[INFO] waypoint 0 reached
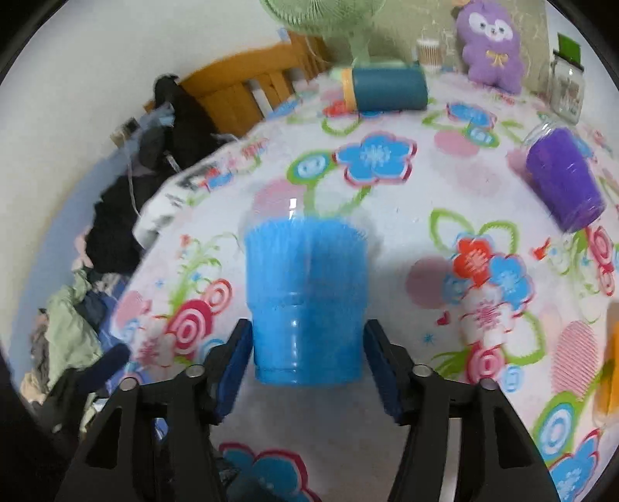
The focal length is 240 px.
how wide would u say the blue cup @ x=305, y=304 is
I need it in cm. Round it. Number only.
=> 5
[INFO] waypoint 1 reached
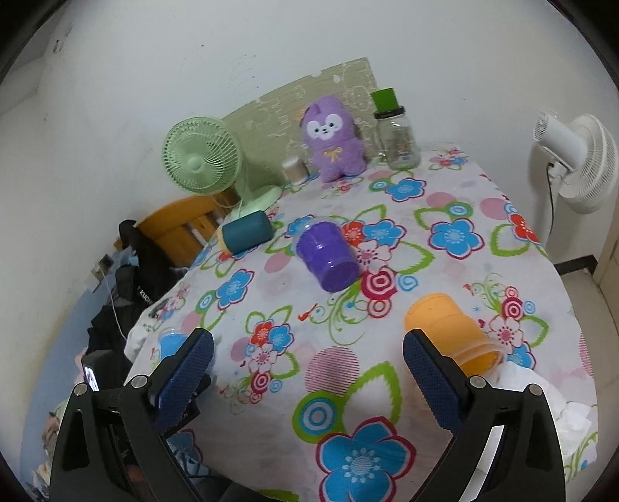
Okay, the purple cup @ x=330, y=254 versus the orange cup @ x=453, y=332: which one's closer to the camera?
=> orange cup
